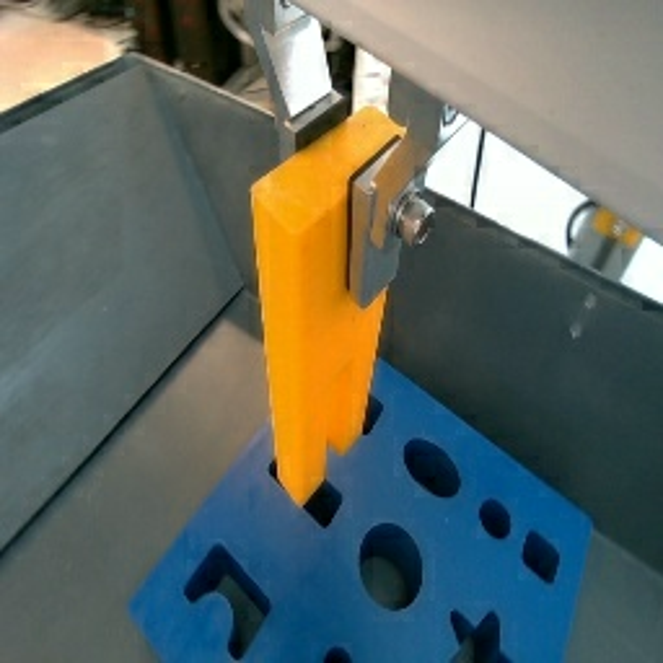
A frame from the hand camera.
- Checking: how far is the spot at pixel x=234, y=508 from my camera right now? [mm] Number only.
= 283
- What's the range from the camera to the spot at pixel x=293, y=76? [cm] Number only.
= 12.3
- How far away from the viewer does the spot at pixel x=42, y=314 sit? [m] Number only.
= 0.338
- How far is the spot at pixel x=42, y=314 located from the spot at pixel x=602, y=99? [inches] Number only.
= 15.5
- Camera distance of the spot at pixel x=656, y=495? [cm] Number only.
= 30.8
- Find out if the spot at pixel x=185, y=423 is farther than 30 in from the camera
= nope
